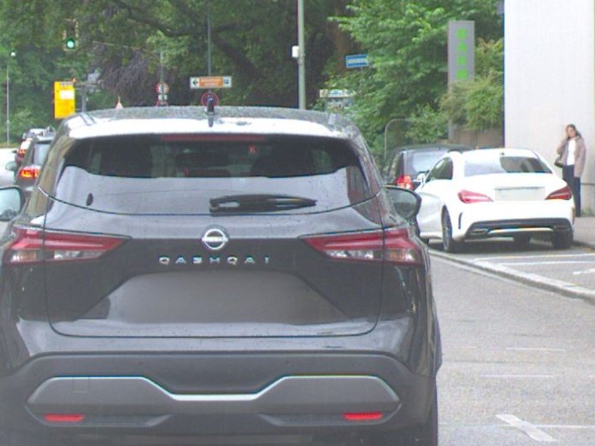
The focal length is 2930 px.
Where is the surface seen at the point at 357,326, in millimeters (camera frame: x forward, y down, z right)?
(10760, 378, 221)

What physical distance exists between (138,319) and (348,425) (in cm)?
86

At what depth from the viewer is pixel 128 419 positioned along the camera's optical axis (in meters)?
10.7

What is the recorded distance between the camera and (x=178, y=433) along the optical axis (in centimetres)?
1076

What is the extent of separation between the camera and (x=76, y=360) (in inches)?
423

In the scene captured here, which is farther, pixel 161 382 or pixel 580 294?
pixel 580 294

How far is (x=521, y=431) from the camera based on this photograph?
14.4 metres

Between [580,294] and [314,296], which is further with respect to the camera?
[580,294]

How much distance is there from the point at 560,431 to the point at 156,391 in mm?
4134

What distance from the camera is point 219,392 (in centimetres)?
1069

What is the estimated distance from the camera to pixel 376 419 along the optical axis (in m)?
10.8

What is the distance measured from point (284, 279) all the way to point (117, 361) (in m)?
0.68

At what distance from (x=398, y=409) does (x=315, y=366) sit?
13.5 inches

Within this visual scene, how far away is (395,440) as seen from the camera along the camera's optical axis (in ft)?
37.0

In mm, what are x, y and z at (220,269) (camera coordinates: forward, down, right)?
(10759, 170, -282)

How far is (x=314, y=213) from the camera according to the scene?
35.4 feet

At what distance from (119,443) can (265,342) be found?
69 cm

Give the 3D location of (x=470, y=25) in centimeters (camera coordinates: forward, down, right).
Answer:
(6686, -450, 396)

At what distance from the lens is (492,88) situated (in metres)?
58.9

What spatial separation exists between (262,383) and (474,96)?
166 ft
